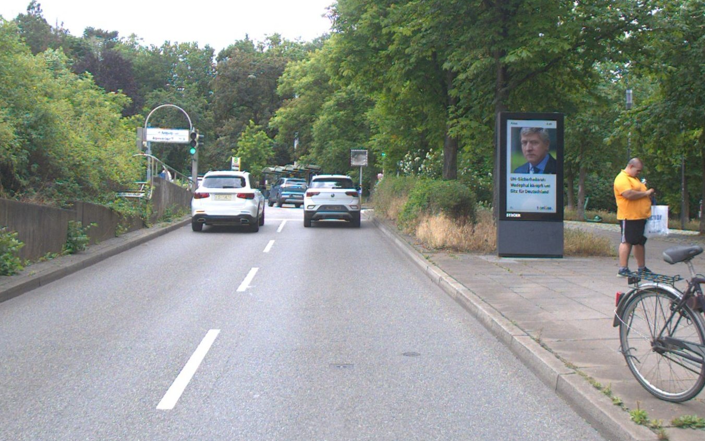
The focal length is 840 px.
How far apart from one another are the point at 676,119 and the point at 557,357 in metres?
18.0

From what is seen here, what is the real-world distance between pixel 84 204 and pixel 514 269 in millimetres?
8056

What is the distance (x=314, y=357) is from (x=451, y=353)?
1.28 metres

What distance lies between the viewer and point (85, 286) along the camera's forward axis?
39.6 ft

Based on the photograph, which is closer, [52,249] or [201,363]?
[201,363]

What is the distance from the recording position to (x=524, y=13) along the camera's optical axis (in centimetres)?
1964

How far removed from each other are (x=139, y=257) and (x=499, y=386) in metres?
11.3

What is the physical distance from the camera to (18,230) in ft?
40.2

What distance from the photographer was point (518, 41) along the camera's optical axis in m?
18.9

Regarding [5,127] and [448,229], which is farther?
[448,229]

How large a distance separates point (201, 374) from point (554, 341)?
123 inches

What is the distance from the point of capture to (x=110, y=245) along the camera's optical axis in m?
17.0

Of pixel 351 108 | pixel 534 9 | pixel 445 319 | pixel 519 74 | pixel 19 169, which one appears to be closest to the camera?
pixel 445 319

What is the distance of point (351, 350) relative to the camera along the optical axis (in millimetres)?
7852

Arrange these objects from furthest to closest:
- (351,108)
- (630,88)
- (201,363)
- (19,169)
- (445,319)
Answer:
(351,108), (630,88), (19,169), (445,319), (201,363)

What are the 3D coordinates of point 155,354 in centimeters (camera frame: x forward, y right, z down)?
(759, -177, 115)

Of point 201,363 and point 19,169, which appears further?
point 19,169

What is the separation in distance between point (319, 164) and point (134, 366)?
5247 cm

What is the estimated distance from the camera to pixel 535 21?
1663 cm

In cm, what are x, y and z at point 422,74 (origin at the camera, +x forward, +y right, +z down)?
(2218, 185, -367)

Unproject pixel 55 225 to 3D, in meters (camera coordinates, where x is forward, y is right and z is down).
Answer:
(14.01, -4.97, 0.07)

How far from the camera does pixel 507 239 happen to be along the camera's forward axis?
15.8 m

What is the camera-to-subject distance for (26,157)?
1347 cm
